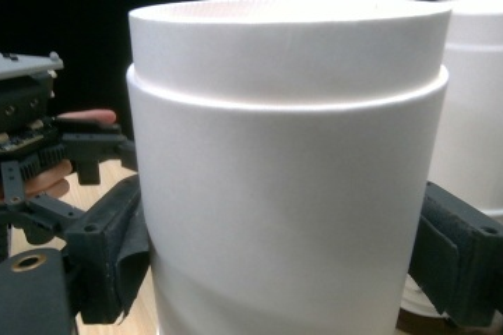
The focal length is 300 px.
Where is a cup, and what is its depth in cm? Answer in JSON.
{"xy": [289, 173], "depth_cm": 4.6}
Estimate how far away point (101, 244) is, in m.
0.06
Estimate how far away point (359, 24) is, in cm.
3.9
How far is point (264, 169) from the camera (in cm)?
4.6
